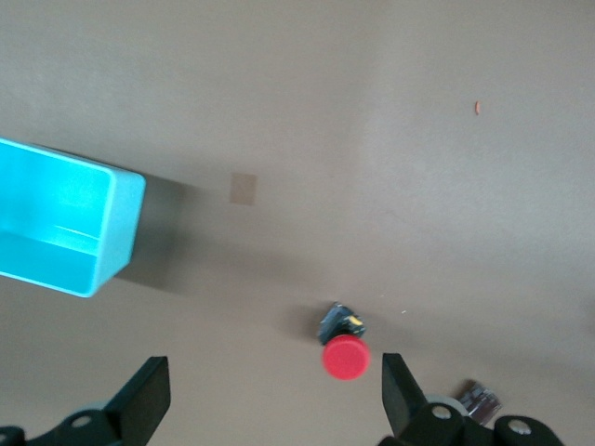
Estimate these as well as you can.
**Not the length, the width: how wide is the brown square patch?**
2.4 cm

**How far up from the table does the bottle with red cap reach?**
7.7 cm

